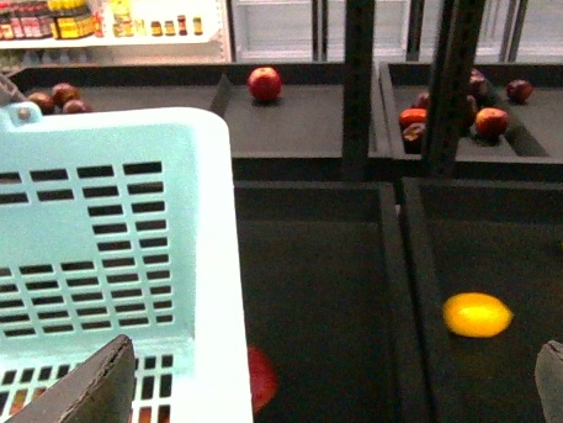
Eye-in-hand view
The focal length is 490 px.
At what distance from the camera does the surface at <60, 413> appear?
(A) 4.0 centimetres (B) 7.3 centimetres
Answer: B
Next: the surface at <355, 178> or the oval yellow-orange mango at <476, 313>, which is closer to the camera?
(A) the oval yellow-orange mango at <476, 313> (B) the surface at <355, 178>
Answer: A
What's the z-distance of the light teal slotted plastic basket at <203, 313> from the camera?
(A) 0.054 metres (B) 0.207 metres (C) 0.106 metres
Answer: B
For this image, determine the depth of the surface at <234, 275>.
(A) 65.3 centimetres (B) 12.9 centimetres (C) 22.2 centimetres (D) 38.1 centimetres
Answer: C
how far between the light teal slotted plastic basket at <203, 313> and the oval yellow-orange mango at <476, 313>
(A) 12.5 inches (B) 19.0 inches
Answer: B
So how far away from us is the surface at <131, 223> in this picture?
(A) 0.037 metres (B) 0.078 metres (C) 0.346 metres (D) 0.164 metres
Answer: C
